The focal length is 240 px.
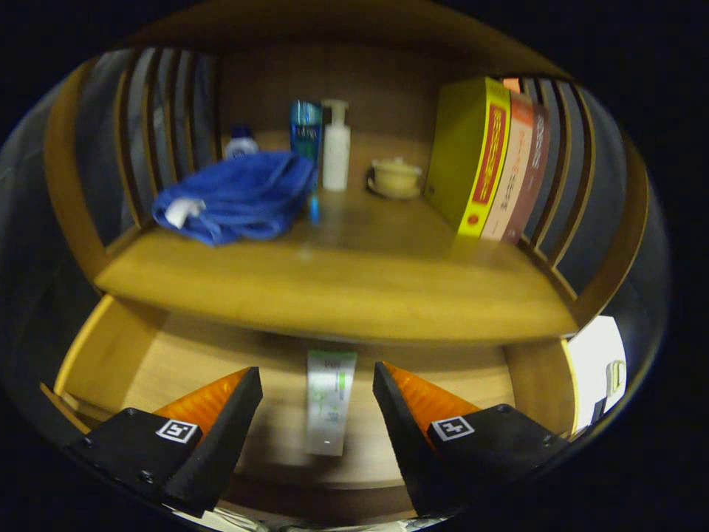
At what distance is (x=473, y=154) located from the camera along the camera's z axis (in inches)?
10.85

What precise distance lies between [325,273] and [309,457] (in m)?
0.215

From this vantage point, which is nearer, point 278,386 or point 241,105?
point 278,386

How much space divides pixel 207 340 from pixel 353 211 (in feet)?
0.955

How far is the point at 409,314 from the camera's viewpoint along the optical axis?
0.646ft

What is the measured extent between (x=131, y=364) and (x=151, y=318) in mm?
79

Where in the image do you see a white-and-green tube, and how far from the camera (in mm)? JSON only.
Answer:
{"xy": [329, 403], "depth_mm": 199}

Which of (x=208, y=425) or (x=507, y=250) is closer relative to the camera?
(x=208, y=425)

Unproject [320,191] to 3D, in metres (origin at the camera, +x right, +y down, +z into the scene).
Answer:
(-0.059, -0.161, 0.428)

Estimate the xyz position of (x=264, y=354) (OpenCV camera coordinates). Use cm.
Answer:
(-10.0, 11.6, 24.6)

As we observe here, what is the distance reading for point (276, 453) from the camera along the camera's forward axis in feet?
0.508

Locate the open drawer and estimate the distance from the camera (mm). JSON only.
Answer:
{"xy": [172, 362], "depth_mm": 205}

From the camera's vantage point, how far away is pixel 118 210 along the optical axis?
1.664ft

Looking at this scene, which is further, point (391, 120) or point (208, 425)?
point (391, 120)

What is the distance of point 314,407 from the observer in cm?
19.5

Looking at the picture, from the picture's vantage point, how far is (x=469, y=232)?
0.343m

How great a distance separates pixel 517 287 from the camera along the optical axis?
0.810ft

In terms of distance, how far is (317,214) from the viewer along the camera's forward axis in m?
0.338

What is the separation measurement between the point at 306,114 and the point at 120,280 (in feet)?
1.275
